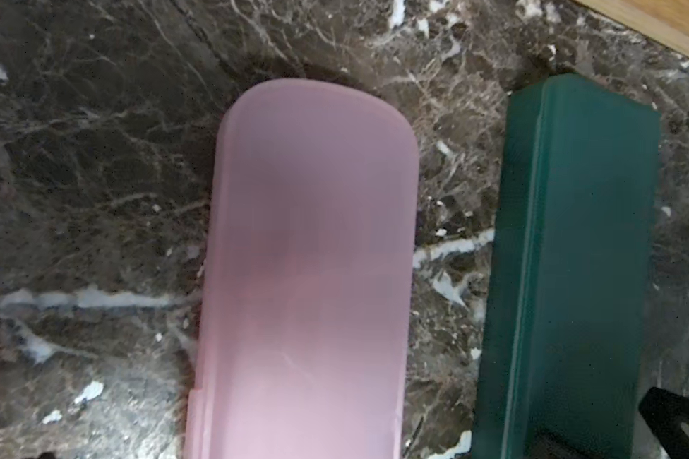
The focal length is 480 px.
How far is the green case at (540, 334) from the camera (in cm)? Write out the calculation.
Physical size ~ 6.9 cm
Edge pixels: (484, 328), (641, 345)
Apparent size = sqrt((641 - 484)**2 + (345 - 328)**2) = 158 px
Distance from the camera = focal length * physical size / apparent size = 480 * 6.9 / 158 = 21.0 cm
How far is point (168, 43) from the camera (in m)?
0.158
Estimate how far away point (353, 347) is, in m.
0.165
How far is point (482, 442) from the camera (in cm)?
20.3
